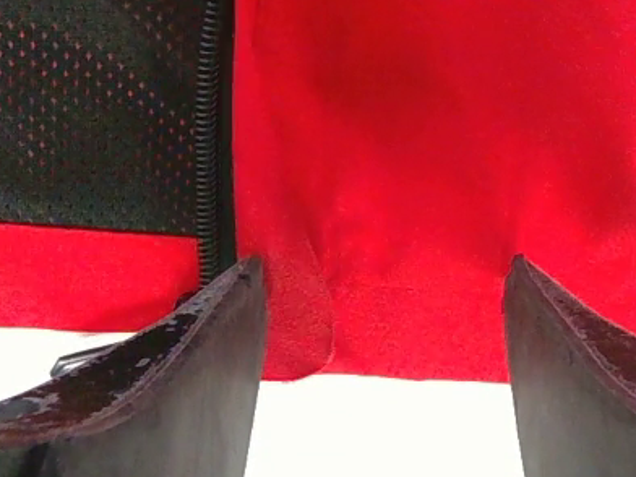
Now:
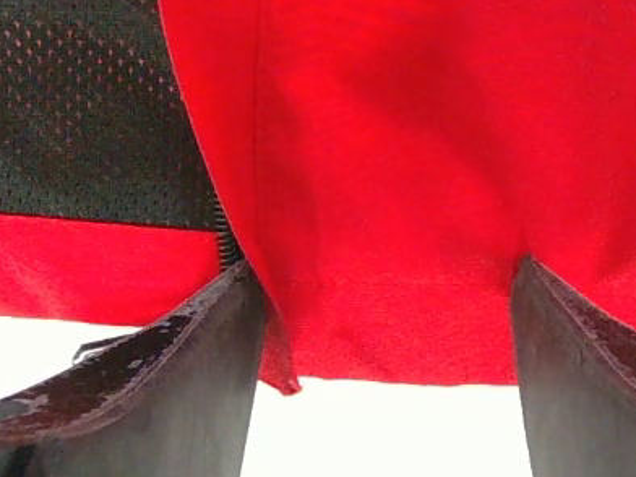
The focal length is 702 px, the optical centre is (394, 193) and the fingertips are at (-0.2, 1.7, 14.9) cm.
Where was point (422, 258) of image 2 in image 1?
[400, 258]
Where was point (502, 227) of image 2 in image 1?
[476, 232]
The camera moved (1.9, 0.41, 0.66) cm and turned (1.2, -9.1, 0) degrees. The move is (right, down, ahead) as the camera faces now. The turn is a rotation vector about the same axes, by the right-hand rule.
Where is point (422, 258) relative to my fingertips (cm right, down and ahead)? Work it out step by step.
In image 1: (400, 258)
Lens distortion: small
With the camera's turn undone = (400, 258) rotated by (-1.2, 9.1, 0) degrees = (513, 274)
Shift in x = 513 - 422 = 91 px
Pixels from centre = 513 - 394 = 119 px
Depth = (focal length * move right - pixels from centre * move ahead) / shift = (702 * 1.9 - 119 * 0.66) / 91 = (1333.8 - 78.54) / 91 = 1255.26 / 91 = 13.8 cm
Right of the camera = (x - centre x) * depth / focal length = (422 - 394) * 13.8 / 702 = 0.6 cm
Down from the camera = (y - centre y) * depth / focal length = (258 - 193) * 13.8 / 702 = 1.3 cm
From the fingertips = (right, down, depth) - fingertips = (0.6, 1.3, 13.8) - (-0.2, 1.7, 14.9) = (0.8, -0.4, -1.1) cm
Between the fingers? maybe
